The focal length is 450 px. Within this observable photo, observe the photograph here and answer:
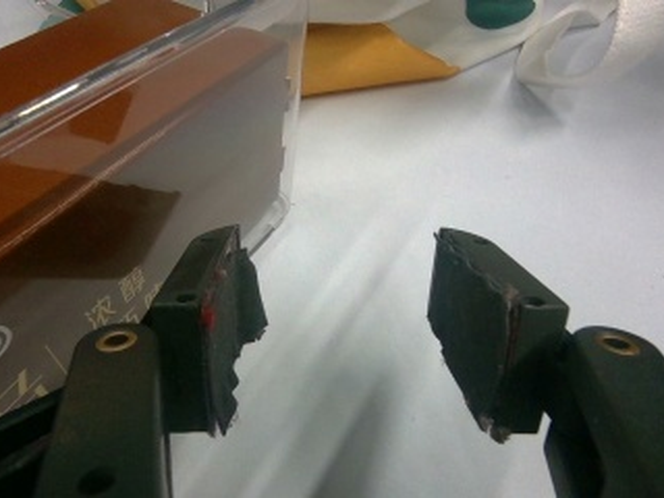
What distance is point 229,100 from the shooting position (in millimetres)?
95

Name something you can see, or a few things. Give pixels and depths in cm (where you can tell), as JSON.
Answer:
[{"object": "brown box", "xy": [46, 208], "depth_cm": 6.6}, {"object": "clear tray", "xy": [171, 125]}]

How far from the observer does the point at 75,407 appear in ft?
0.15

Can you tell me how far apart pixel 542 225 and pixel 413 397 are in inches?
3.43

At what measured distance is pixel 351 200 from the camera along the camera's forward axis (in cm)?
16.4

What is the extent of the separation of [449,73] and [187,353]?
7.96 inches

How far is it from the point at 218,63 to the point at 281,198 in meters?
0.06

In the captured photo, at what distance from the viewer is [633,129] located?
0.709 ft

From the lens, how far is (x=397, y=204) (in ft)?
0.54

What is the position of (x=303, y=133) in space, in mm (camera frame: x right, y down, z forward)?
(-12, -48, 186)

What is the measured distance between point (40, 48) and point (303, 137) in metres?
0.10

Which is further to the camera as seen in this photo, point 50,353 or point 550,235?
point 550,235

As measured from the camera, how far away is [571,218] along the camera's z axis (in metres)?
0.17

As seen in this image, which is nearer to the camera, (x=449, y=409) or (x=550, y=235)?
(x=449, y=409)

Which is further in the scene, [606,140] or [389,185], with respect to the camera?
[606,140]

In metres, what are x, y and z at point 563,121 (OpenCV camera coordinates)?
(0.105, -0.059, 0.214)

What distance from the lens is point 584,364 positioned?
66 millimetres

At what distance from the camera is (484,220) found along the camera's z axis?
0.545 feet
